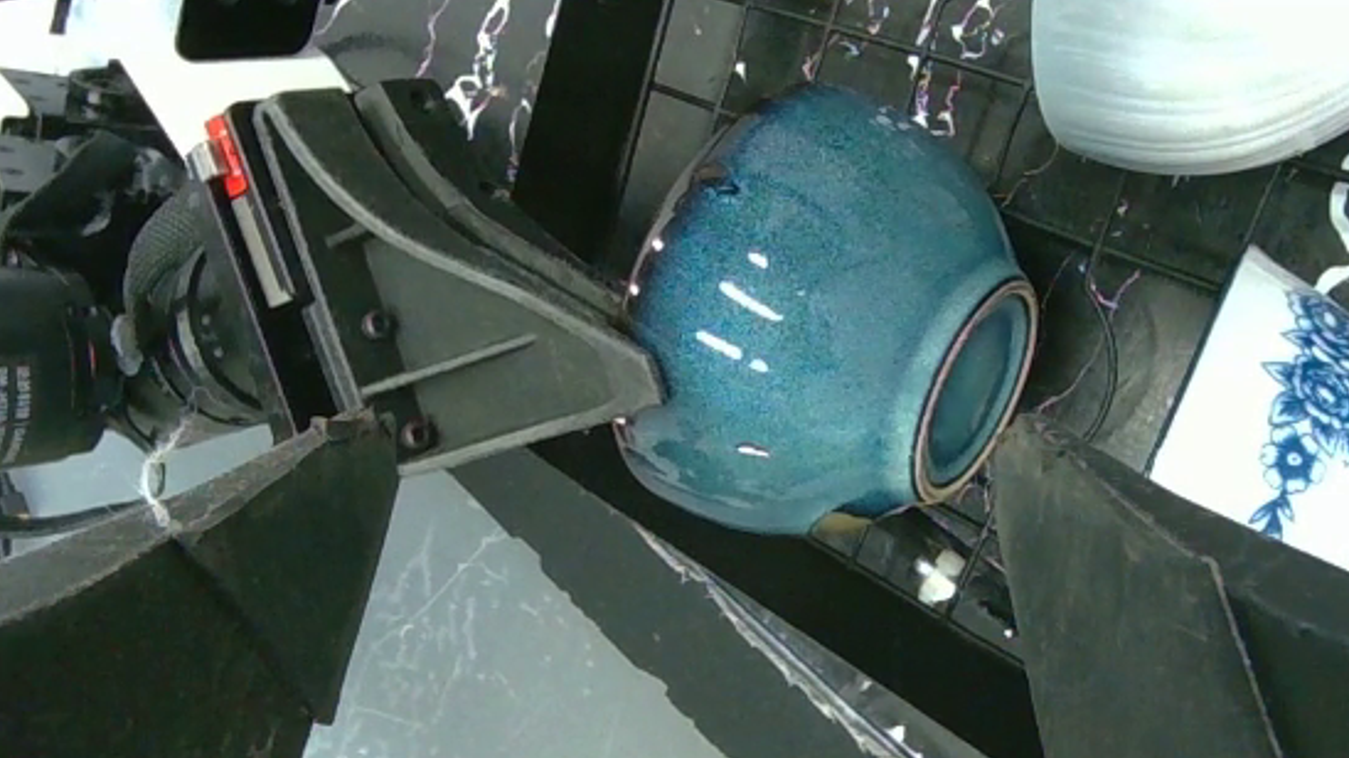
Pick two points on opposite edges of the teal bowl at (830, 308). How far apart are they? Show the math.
Actual size ≈ 10.8 cm
Opposite edges: (734, 526), (922, 130)
Size in pixels = √((922 - 734)² + (526 - 130)²) = 438 px
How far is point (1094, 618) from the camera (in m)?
0.11
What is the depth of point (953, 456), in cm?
27.0
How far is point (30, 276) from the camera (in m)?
0.29
